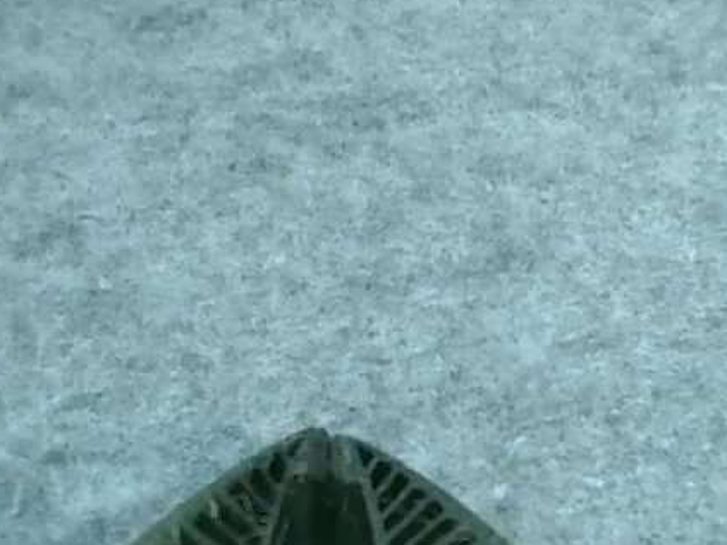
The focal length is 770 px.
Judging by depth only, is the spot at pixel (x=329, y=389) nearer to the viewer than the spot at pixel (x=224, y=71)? yes
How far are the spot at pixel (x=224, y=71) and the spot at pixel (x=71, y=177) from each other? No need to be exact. approximately 4 cm
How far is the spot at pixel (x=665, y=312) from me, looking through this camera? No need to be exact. approximately 17 cm
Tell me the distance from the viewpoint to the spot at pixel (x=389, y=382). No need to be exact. approximately 16 cm
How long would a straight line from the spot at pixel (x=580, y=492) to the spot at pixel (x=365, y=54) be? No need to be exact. approximately 12 cm
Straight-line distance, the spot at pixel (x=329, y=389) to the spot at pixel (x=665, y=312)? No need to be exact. approximately 8 cm
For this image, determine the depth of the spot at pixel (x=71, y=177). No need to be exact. approximately 18 cm
